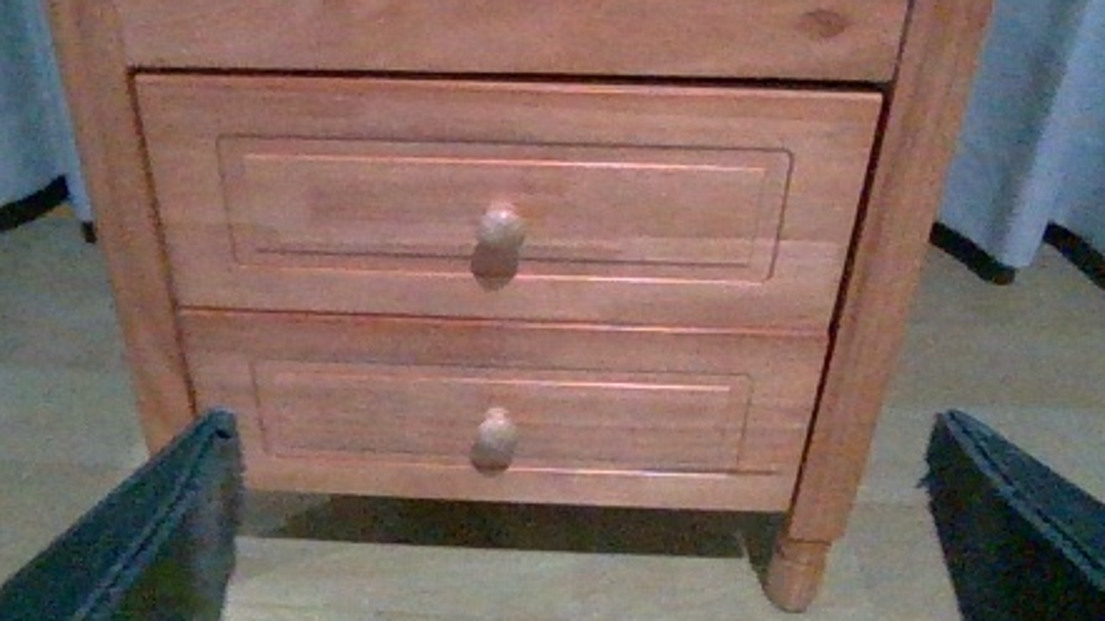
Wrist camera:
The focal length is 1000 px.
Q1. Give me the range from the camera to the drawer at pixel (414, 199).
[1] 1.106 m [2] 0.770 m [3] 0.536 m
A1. [3]

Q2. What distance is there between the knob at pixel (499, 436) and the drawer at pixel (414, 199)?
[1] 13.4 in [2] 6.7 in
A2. [2]

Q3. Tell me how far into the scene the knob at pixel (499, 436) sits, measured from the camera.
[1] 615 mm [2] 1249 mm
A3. [1]

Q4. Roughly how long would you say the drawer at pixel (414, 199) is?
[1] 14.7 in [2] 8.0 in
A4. [1]

